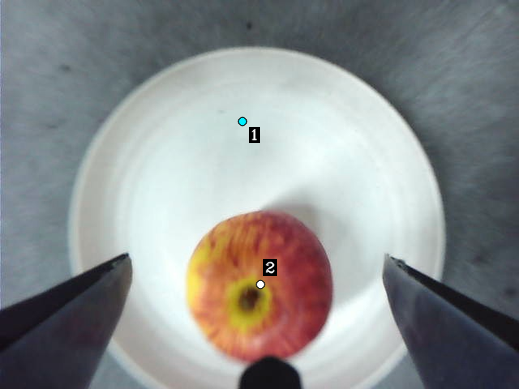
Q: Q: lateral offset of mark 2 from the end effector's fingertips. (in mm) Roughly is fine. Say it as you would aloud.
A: two millimetres to the left
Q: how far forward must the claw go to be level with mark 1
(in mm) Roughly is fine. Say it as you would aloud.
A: one hundred three millimetres
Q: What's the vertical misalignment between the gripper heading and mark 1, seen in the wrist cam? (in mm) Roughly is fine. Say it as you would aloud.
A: thirty-four millimetres up
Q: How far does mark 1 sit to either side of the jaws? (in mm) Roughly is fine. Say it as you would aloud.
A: thirteen millimetres to the left
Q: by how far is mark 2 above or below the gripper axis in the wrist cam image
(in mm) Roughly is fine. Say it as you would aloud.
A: twenty-one millimetres down
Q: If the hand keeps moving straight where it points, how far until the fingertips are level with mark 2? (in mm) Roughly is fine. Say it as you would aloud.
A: eighteen millimetres
